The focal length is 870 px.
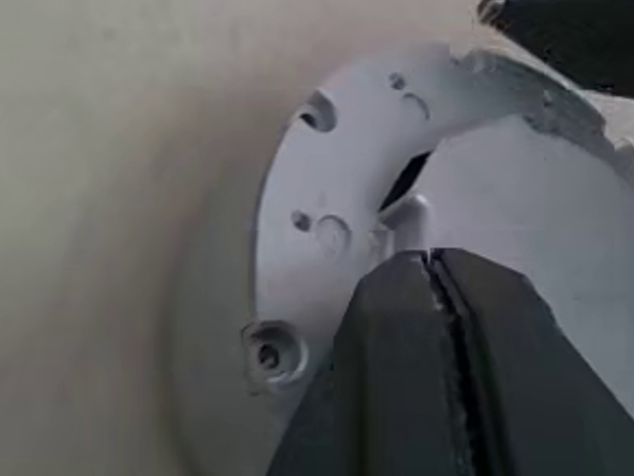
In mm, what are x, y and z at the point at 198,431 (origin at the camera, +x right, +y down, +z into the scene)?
(-16, 26, 117)

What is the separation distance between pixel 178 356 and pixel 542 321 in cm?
6.0

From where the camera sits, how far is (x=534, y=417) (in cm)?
6.5

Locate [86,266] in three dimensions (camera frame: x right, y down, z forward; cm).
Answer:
(-3.2, 0.4, 12.0)

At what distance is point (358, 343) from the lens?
0.248ft

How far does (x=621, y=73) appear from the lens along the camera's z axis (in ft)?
0.480

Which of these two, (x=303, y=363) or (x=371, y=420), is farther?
(x=303, y=363)

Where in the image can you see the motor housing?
(207, 395)

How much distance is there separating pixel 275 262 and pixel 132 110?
1.69 inches

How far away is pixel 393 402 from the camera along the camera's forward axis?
6.7 cm

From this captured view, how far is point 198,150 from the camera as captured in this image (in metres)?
0.137

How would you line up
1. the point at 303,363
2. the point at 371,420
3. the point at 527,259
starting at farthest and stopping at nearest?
the point at 527,259 > the point at 303,363 > the point at 371,420

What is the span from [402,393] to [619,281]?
0.269ft

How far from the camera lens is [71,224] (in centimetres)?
12.1

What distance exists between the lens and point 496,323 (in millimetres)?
75

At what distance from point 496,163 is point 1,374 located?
0.077 meters

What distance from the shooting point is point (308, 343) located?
102 mm

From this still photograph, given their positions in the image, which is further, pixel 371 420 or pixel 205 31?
pixel 205 31
